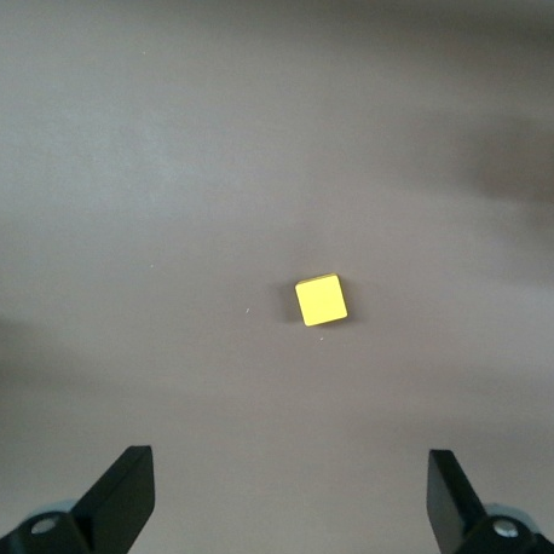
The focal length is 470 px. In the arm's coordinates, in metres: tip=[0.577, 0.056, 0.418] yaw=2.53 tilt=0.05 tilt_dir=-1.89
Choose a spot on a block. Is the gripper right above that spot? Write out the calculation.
Block: at (323, 301)
Where the gripper would land: (318, 321)
Error right in the picture: about 0.006 m
Error up in the picture: about 0.023 m
Picture right, in the arm's axes = (cos(yaw), sin(yaw)) = (cos(2.53), sin(2.53)) = (-0.819, 0.574)
Picture up, in the arm's axes = (-sin(yaw), cos(yaw)) = (-0.574, -0.819)
Move = error right * picture right + error up * picture up = 0.006 * (-0.819, 0.574) + 0.023 * (-0.574, -0.819) = (-0.018, -0.015) m
New position = tip + move = (0.577, 0.056) + (-0.018, -0.015) = (0.559, 0.041) m
Length of the move = sqrt((-0.018)^2 + (-0.015)^2) = 0.023 m
Lined up (within 0.02 m)? 0.023 >= 0.02, so no
